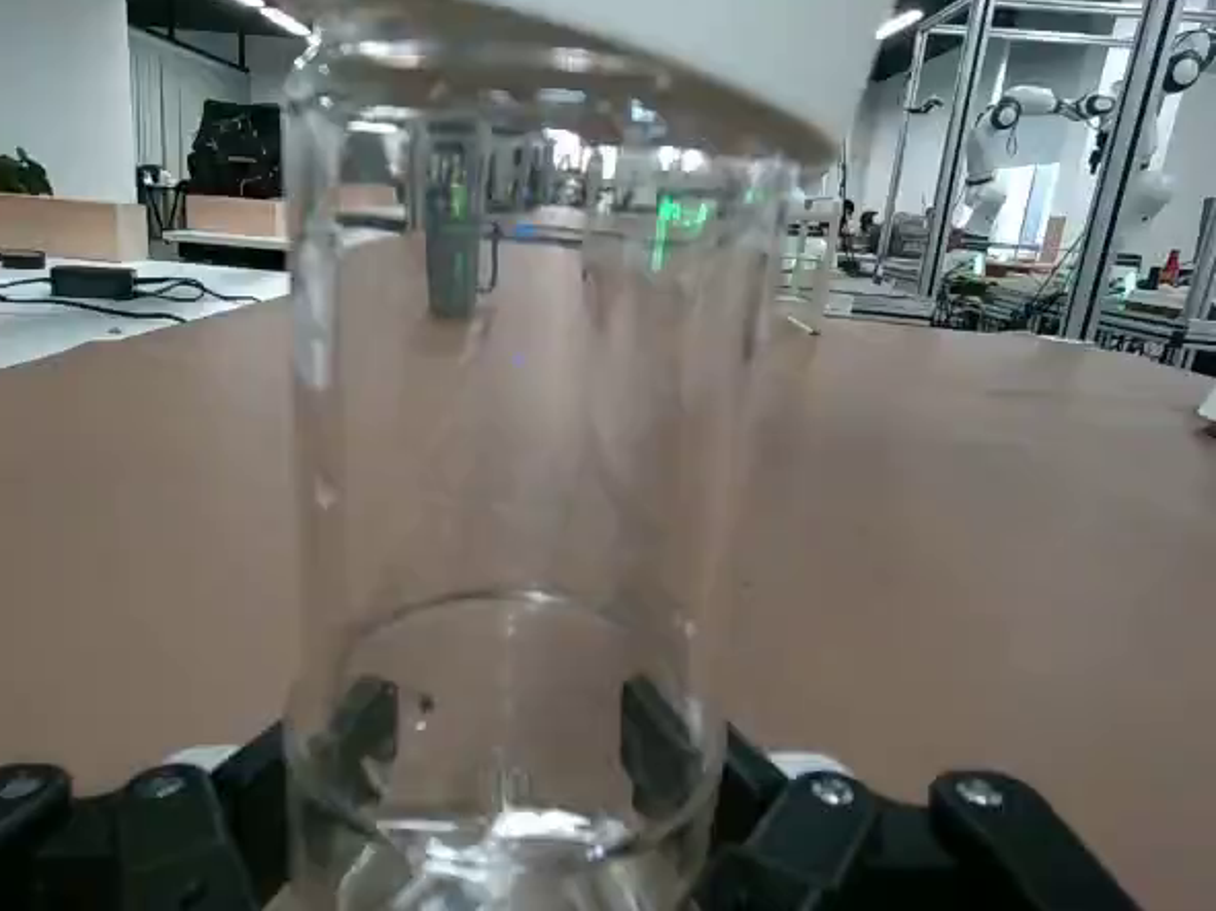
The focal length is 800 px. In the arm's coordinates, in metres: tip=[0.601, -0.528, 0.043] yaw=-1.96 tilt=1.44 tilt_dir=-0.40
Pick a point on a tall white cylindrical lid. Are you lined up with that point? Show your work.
Tall white cylindrical lid: at (766, 11)
Spot straight below the gripper: (506, 872)
Gap right in the picture ≈ 0.022 m
Gap up in the picture ≈ -0.053 m (measured in the arm's xy plane; from this camera angle, the point appears above the landing spot)
Picture right, in the arm's axes = (cos(yaw), sin(yaw)) = (cos(-1.96), sin(-1.96)) = (-0.379, -0.925)
Picture up, in the arm's axes = (-sin(yaw), cos(yaw)) = (0.925, -0.379)
Move = gap right × picture right + gap up × picture up = 0.022 × (-0.379, -0.925) + (-0.053) × (0.925, -0.379) = (-0.057, 0.000) m
New position = tip + move = (0.601, -0.528) + (-0.057, 0.000) = (0.544, -0.528) m
Length of the move = √((-0.057)² + 0.000²) = 0.057 m
Lined up (within 0.02 m)? 0.057 ≥ 0.02, so no
